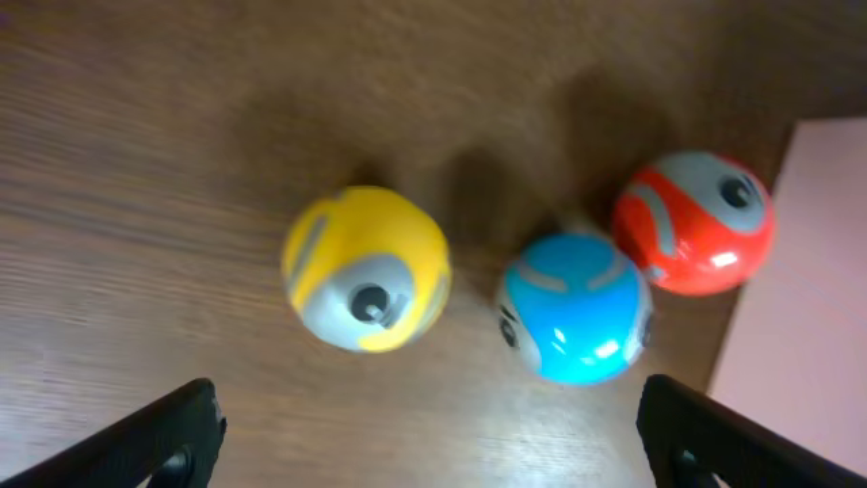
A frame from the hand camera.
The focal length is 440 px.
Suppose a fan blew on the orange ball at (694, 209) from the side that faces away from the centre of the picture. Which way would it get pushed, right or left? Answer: left
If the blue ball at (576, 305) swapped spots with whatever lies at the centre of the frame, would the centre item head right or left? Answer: right
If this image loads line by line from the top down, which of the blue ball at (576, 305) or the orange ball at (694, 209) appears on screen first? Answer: the orange ball
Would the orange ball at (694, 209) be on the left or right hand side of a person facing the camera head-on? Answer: left
